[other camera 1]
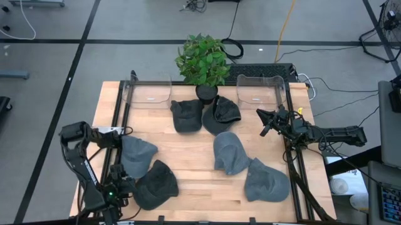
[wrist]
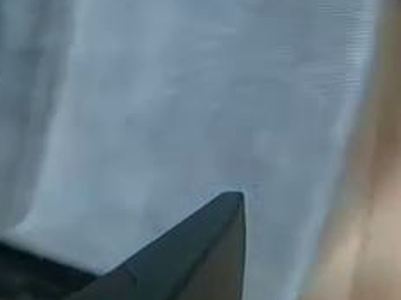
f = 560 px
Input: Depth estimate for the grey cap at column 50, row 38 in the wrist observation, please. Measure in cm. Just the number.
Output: 13.2
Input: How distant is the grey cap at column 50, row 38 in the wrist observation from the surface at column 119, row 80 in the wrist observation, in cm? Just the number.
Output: 1.9
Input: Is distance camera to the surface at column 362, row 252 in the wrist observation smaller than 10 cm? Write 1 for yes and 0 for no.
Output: 0
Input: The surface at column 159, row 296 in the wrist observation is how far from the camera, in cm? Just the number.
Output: 6.9
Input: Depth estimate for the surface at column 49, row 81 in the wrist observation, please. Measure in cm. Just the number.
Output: 13.5
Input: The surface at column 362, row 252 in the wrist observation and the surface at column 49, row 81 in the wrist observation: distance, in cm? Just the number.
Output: 9.9
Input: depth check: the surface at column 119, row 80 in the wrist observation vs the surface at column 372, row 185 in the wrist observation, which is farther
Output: surface at column 372, row 185 in the wrist observation
